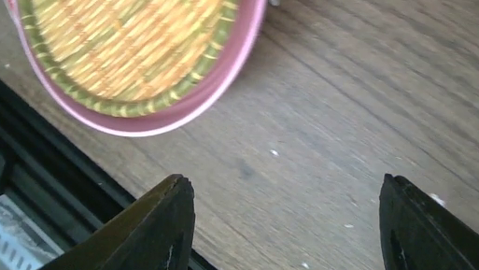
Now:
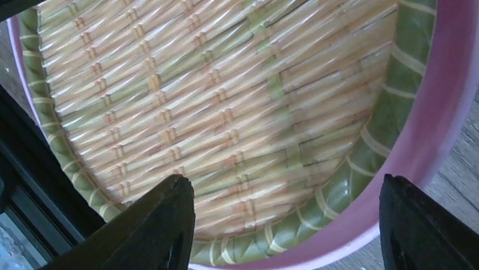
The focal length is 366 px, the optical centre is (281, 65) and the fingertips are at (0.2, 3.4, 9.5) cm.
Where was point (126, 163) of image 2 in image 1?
[108, 76]
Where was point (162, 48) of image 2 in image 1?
[117, 5]
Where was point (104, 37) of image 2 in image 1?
[80, 7]
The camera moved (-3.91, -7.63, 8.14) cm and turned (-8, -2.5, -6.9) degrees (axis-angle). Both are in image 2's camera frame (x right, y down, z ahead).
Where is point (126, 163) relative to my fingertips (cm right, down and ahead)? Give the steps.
In image 1: (108, 76)
Lens distortion: small
With the camera's turn undone = (108, 76) rotated by (8, 2.5, 6.9) degrees = (129, 5)
Shift in y = 5 - 163 = -158 px
Pixels from centre = 5 - 65 = -60 px
Depth = (focal length * move down - pixels from centre * move ahead) / shift = (366 * (-7.63) - (-60) * 8.14) / (-158) = (-2792.58 - (-488.4)) / (-158) = -2304.18 / (-158) = 14.6 cm
Right of the camera = (x - centre x) * depth / focal length = (126 - 281) * 14.6 / 366 = -6.2 cm
Down from the camera = (y - centre y) * depth / focal length = (163 - 65) * 14.6 / 366 = 3.9 cm
From the fingertips = (right, down, depth) - fingertips = (-6.2, 3.9, 14.6) - (0.2, 3.4, 9.5) = (-6.4, 0.5, 5.1) cm
Would closing now pinch that exact spot? no
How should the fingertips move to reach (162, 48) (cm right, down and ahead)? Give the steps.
In image 1: (117, 5)
Lens distortion: small
With the camera's turn undone = (117, 5) rotated by (8, 2.5, 6.9) degrees = (142, -66)
Shift in y = -66 - 48 = -114 px
Pixels from centre = -66 - 65 = -131 px
Depth = (focal length * move down - pixels from centre * move ahead) / shift = (366 * (-7.63) - (-131) * 8.14) / (-114) = (-2792.58 - (-1066.34)) / (-114) = -1726.24 / (-114) = 15.1 cm
Right of the camera = (x - centre x) * depth / focal length = (162 - 281) * 15.1 / 366 = -4.9 cm
Down from the camera = (y - centre y) * depth / focal length = (48 - 65) * 15.1 / 366 = -0.7 cm
From the fingertips = (right, down, depth) - fingertips = (-4.9, -0.7, 15.1) - (0.2, 3.4, 9.5) = (-5.1, -4.1, 5.6) cm
Would closing now pinch that exact spot? no
